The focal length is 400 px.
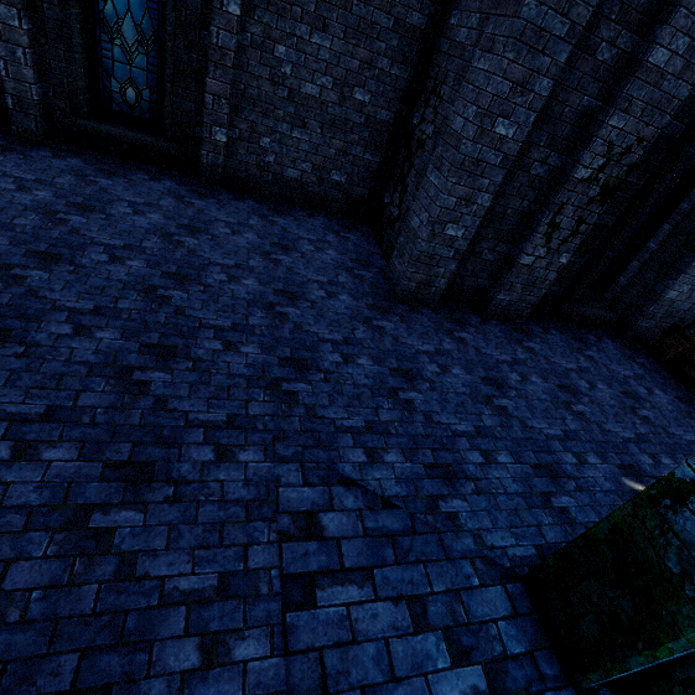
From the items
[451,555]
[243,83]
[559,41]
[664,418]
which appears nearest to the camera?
[451,555]

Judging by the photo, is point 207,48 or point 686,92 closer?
point 686,92

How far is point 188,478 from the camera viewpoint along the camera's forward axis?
11.2ft

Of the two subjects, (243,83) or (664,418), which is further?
(243,83)

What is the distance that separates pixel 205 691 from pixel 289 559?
3.05 feet

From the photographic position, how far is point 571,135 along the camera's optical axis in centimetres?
574

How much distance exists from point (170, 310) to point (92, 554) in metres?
2.89

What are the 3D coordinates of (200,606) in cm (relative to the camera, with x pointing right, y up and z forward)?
(-101, -179, 276)

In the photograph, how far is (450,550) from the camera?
3637 mm

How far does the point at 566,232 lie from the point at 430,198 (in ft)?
8.11

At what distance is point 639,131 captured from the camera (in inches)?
220

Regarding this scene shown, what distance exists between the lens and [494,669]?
3.02 metres

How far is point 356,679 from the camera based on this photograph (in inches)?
107

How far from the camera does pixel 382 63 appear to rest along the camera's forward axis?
730 centimetres

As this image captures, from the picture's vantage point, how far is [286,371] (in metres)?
4.76

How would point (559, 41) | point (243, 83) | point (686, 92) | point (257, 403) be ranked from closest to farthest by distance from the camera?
point (257, 403), point (559, 41), point (686, 92), point (243, 83)

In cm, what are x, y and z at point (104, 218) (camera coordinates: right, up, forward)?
(-362, 193, 605)

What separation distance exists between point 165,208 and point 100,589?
19.4 ft

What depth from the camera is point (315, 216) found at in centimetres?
860

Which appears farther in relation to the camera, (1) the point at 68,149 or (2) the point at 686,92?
(1) the point at 68,149

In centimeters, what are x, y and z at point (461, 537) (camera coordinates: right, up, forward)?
(110, -182, 376)

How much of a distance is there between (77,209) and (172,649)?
236 inches

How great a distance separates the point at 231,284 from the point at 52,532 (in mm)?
3671
